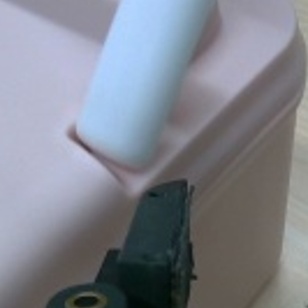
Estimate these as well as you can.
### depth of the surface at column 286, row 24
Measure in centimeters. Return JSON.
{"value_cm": 14.4}

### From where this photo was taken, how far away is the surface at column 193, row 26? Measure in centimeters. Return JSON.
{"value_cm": 10.8}

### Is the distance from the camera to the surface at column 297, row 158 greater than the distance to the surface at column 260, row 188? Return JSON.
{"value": true}

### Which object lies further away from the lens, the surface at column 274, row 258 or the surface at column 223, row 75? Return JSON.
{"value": "surface at column 274, row 258"}

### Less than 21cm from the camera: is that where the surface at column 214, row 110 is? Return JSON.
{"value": true}

